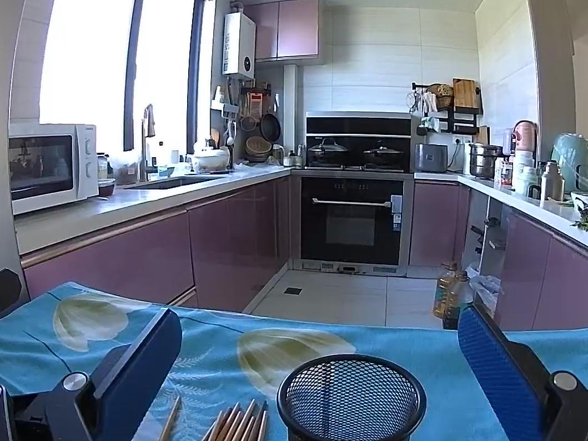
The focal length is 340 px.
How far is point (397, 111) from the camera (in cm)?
277.5
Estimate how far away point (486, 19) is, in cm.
216.7
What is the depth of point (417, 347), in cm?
36.6
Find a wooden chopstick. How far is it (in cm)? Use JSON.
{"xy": [171, 416], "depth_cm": 25.3}
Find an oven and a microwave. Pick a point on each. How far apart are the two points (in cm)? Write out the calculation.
Oven: at (350, 219), depth ≈ 248.7 cm
Microwave: at (51, 161), depth ≈ 75.0 cm
Difference in the image plane ≈ 101.6 cm
Depth difference = 248.7 - 75.0 = 173.7 cm
Distance = √(difference in the image plane² + depth difference²) = √(101.6² + 173.7²) = 201.2 cm
